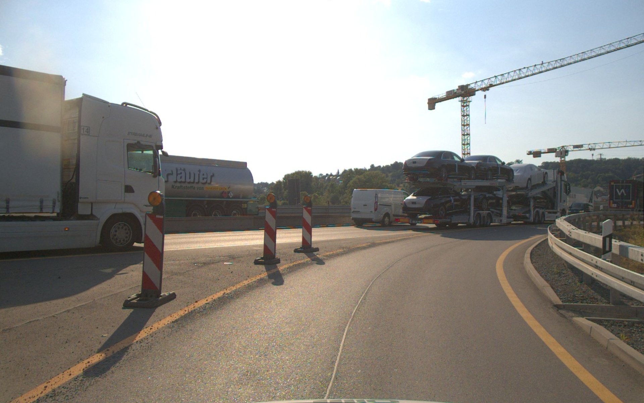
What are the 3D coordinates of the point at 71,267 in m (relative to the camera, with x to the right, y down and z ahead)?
(-5.09, 1.32, 10.80)

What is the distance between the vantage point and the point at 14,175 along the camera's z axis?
1198 cm

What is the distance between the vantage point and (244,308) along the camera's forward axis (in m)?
7.35

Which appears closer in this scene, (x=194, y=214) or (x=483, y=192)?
(x=194, y=214)

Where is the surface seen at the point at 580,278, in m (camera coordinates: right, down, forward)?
(4.85, 1.46, 10.37)

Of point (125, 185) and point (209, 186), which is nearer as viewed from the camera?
point (125, 185)

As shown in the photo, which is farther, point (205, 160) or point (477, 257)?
point (205, 160)

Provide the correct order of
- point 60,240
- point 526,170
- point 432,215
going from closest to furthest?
point 60,240
point 432,215
point 526,170

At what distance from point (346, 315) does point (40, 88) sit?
9.51 metres

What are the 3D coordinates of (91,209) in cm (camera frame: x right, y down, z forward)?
(-588, 27, 1347)

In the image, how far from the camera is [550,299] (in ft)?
27.7

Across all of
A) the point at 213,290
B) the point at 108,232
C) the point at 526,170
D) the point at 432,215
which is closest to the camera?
the point at 213,290

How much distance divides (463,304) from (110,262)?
7704 millimetres

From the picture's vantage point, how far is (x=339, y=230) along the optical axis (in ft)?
81.3

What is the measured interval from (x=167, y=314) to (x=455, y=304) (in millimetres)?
4079

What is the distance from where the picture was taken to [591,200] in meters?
78.6

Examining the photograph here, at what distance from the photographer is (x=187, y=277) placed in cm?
983

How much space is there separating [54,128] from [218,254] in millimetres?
4796

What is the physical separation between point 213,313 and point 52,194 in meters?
7.53

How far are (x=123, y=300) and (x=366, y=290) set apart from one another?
3753 mm

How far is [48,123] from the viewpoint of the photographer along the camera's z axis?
41.0 feet

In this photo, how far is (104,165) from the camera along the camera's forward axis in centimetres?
1358

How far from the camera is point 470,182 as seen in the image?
2854 cm
